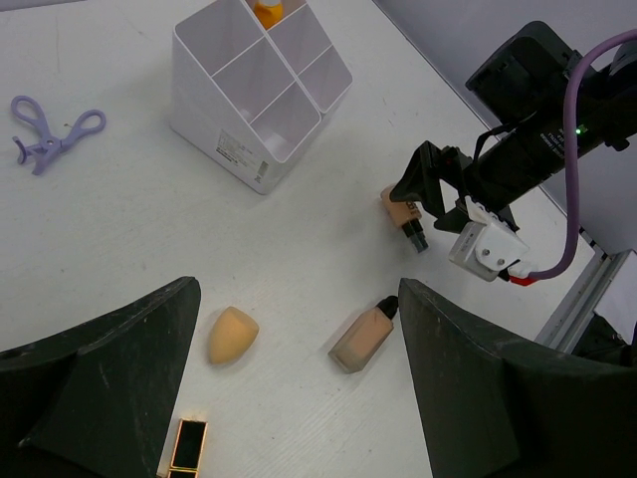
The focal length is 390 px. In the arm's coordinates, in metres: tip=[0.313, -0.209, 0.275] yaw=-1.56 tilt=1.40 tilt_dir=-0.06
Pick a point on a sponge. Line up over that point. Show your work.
Sponge: pixel (235, 329)
Going straight down, the gripper lands at: (206, 386)
Error right in the picture ~ 0.015 m
Error up in the picture ~ 0.046 m
Picture right, in the arm's axes = (cos(yaw), sin(yaw)) = (cos(-1.56), sin(-1.56)) = (0.011, -1.000)
Picture up, in the arm's axes = (-sin(yaw), cos(yaw)) = (1.000, 0.011)
Move = error right * picture right + error up * picture up = 0.015 * (0.011, -1.000) + 0.046 * (1.000, 0.011) = (0.046, -0.014) m
Target = tip + move = (0.313, -0.209) + (0.046, -0.014) = (0.359, -0.223) m
Length of the move = sqrt(0.046**2 + (-0.014)**2) = 0.048 m
Lined up before moving (within 0.02 m)? 0.048 >= 0.02, so no
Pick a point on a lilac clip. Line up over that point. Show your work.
Lilac clip: pixel (52, 146)
Going straight down, the gripper lands at: (206, 386)
Error right in the picture ~ -0.185 m
Error up in the picture ~ 0.216 m
Picture right, in the arm's axes = (cos(yaw), sin(yaw)) = (cos(-1.56), sin(-1.56)) = (0.011, -1.000)
Picture up, in the arm's axes = (-sin(yaw), cos(yaw)) = (1.000, 0.011)
Move = error right * picture right + error up * picture up = -0.185 * (0.011, -1.000) + 0.216 * (1.000, 0.011) = (0.214, 0.187) m
Target = tip + move = (0.313, -0.209) + (0.214, 0.187) = (0.527, -0.022) m
Length of the move = sqrt(0.214**2 + 0.187**2) = 0.284 m
Lined up before moving (within 0.02 m)? 0.284 >= 0.02, so no
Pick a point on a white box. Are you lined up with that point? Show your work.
White box: pixel (257, 92)
Going straight down, the gripper lands at: (206, 386)
Error right in the picture ~ 0.009 m
Error up in the picture ~ 0.327 m
Picture right, in the arm's axes = (cos(yaw), sin(yaw)) = (cos(-1.56), sin(-1.56)) = (0.011, -1.000)
Picture up, in the arm's axes = (-sin(yaw), cos(yaw)) = (1.000, 0.011)
Move = error right * picture right + error up * picture up = 0.009 * (0.011, -1.000) + 0.327 * (1.000, 0.011) = (0.327, -0.005) m
Target = tip + move = (0.313, -0.209) + (0.327, -0.005) = (0.640, -0.214) m
Length of the move = sqrt(0.327**2 + (-0.005)**2) = 0.327 m
Lined up (within 0.02 m)? 0.327 >= 0.02, so no
